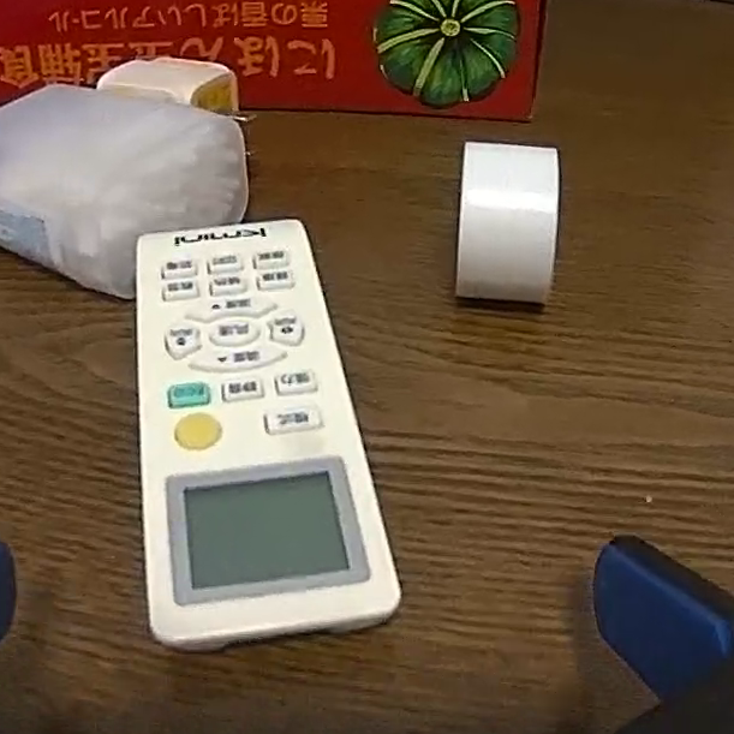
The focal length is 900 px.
Determine the physical width of the long white remote. I need it in inches. Round it.

2 inches.

The smooth white tape roll near (509,188) — how wide is it in reality? I need it in inches. Round it.

1 inch.

The long white remote or the smooth white tape roll near (509,188), which one's closer?
1. the smooth white tape roll
2. the long white remote

2

